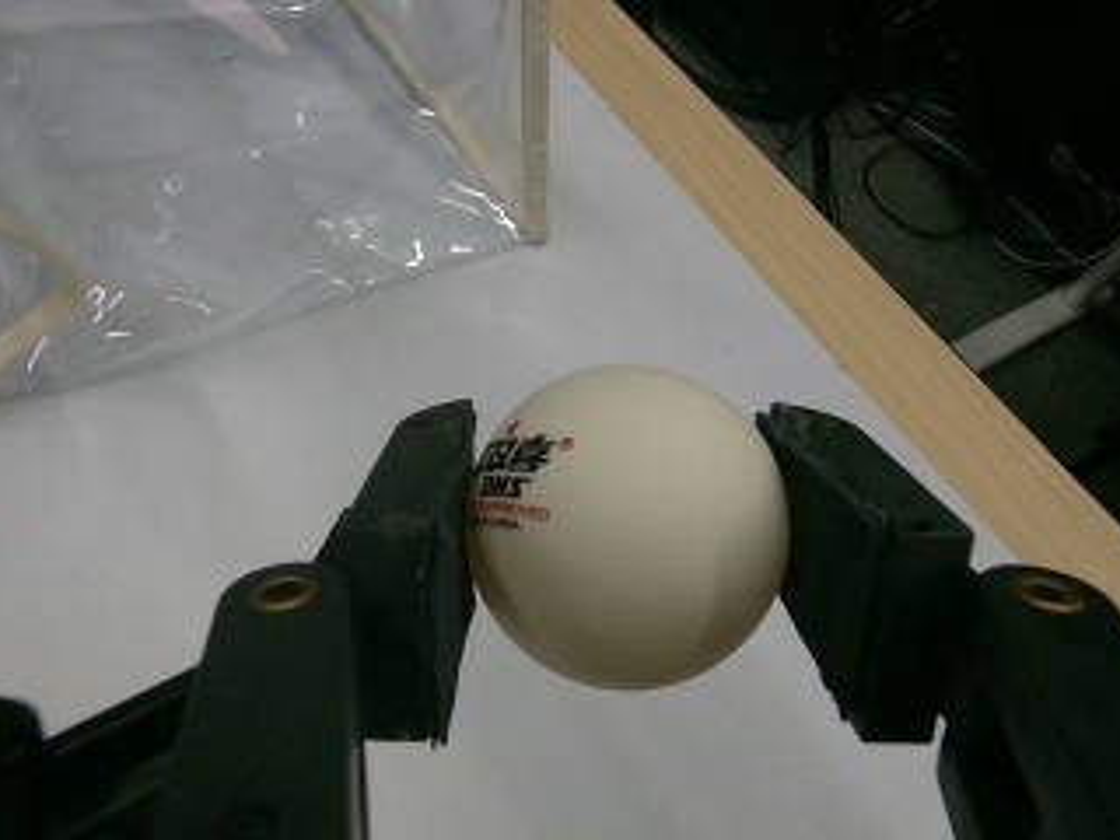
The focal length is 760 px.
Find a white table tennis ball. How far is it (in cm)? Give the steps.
Location: (656, 533)
Endpoints: (470, 526), (785, 526)
Apparent size = 785 - 470 = 315 px
Real size: about 3.5 cm
Distance from the camera = focal length * real size / apparent size = 760 * 3.5 / 315 = 8.4 cm
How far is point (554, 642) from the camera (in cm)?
8.2
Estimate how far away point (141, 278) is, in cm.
30.5
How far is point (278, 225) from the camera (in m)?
0.335
